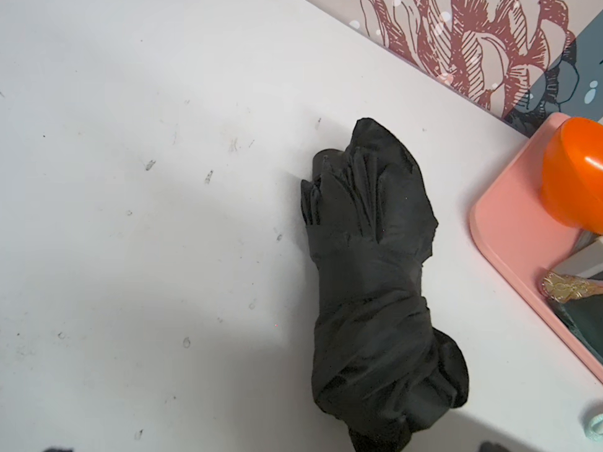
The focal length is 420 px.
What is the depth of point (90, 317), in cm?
22.3
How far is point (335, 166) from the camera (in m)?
0.28
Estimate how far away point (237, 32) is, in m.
0.38
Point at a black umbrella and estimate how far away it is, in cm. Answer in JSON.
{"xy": [388, 366], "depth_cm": 20.6}
